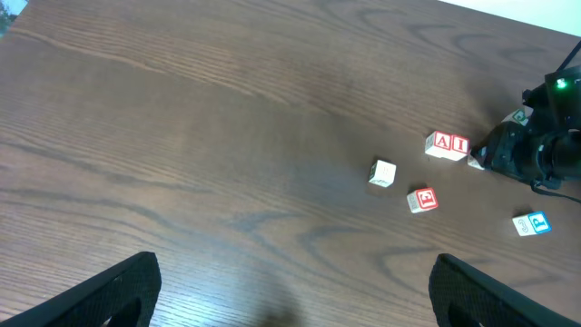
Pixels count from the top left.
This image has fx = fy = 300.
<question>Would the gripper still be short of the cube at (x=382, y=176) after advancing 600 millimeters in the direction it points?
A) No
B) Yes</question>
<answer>A</answer>
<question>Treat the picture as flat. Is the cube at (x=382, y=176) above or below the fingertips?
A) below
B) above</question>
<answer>B</answer>
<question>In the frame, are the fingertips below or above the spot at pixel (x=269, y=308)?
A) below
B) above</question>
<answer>B</answer>
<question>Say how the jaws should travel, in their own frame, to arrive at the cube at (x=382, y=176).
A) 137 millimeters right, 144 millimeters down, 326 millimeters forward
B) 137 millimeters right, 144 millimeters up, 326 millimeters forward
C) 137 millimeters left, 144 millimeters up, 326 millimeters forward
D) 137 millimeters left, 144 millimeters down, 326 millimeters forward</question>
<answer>A</answer>
